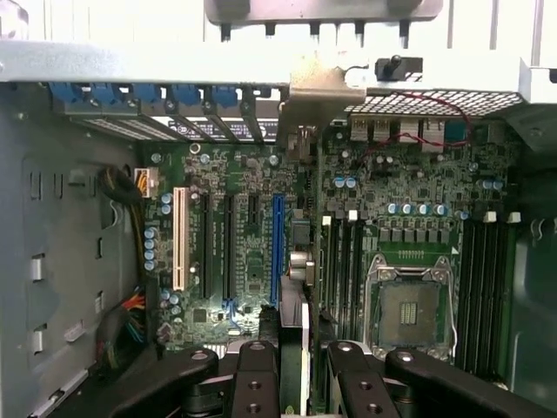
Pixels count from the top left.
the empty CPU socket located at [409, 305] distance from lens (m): 0.298
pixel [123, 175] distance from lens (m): 0.250
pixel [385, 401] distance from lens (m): 0.077
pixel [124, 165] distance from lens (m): 0.276
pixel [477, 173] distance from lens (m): 0.292
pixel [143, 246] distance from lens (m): 0.295
